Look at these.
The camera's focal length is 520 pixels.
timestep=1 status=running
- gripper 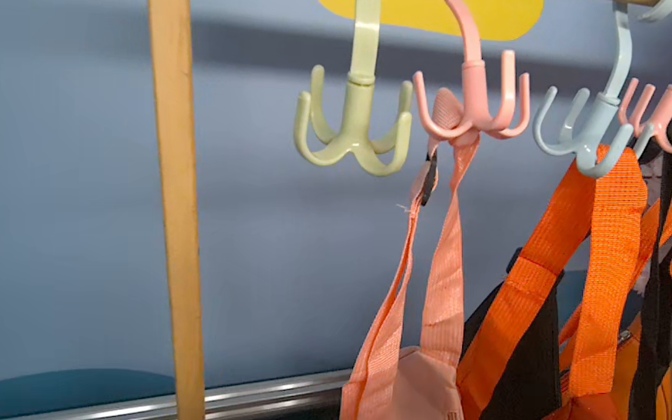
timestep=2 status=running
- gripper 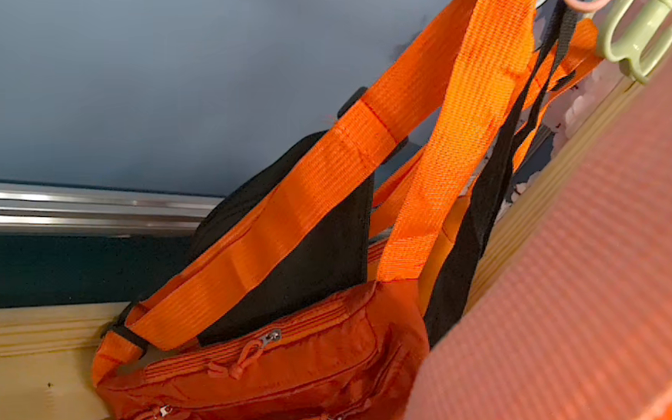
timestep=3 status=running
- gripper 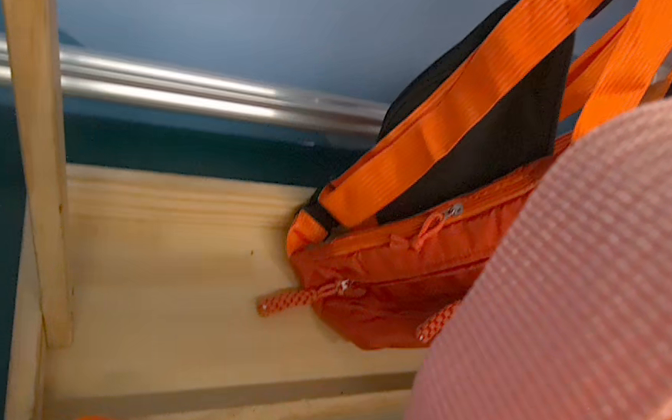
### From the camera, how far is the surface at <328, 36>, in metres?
roughly 0.598 metres

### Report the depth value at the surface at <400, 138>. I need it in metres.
roughly 0.421 metres

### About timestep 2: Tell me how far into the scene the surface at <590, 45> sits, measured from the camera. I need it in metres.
roughly 0.324 metres

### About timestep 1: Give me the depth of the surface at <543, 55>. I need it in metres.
roughly 0.584 metres

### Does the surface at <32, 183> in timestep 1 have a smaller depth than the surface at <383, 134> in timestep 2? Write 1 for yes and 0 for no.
0

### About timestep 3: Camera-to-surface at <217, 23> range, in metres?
roughly 0.557 metres

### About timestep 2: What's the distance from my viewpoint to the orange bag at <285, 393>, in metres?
roughly 0.407 metres

